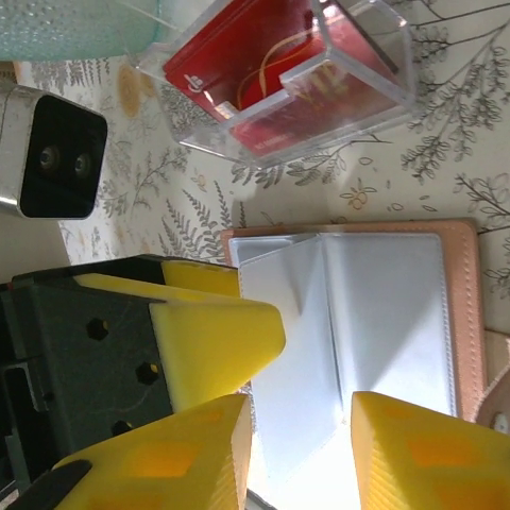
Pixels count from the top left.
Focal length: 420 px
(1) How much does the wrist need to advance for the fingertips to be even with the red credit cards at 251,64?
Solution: I'd say 10.0 centimetres.
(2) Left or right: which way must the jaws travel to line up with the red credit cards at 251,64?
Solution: I'd say left.
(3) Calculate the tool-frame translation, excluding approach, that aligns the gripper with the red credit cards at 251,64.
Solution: Move the gripper 1.7 centimetres left and 7.1 centimetres up.
